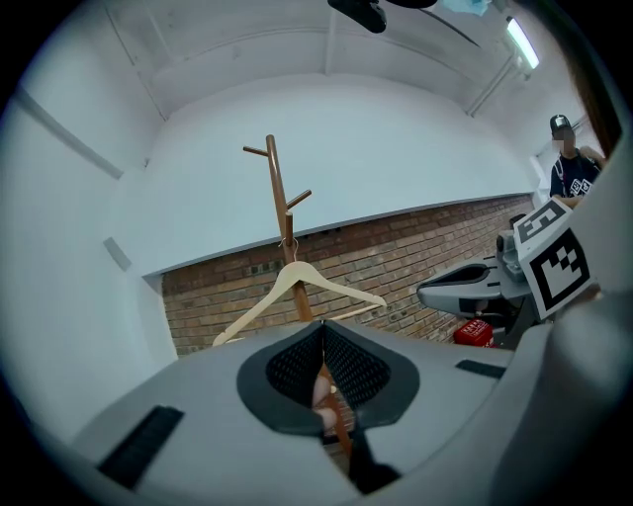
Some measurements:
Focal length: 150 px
Operator: Which one is more distant from the lens: the point at column 387, row 168 or the point at column 430, row 283?
Robot: the point at column 387, row 168
Operator: How far does the point at column 387, row 168 sit from the point at column 430, row 283?
Robot: 0.871 m
Operator: Camera distance of the point at column 396, row 182?
Robot: 0.776 m
Operator: I'd like the distance from the camera to the point at column 406, row 291.
Robot: 0.799 m
Operator: Where along the depth axis is the point at column 246, row 168, counting from the camera?
Robot: 0.721 m
Operator: Compute the depth of the point at column 361, row 186 in camera coordinates.
Robot: 0.751 m
Operator: Roughly how far is the point at column 361, row 186 from the point at column 246, row 168 in the actual scene?
Robot: 0.643 m
Operator: Give the depth of the point at column 376, row 209 relative to the camera.
Robot: 0.737 m
